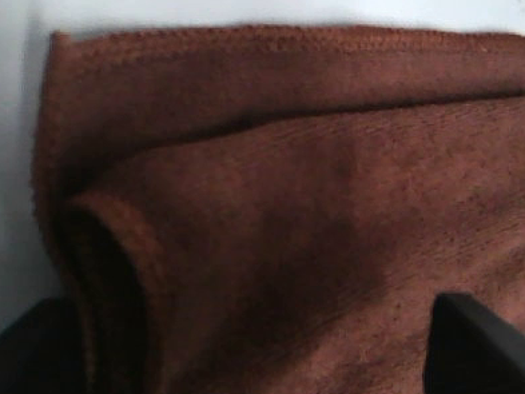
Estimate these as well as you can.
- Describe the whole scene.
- A reddish-brown cloth with stitched edges lies folded on a pale, plain surface. Its layers don't quite line up, so a strip of the lower layer shows along the top. Dark, blurry shapes, probably the gripper's fingers, poke in at the lower left and lower right.
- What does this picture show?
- It shows a close-up of a reddish-brown cloth folded over on a pale surface, with dark gripper fingers at the lower edges.
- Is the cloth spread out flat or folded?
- Folded over
- What is the Euclidean distance from the gripper fingertips to the towel located at [361, 187]? Tell me briefly.
- roughly 5.3 centimeters
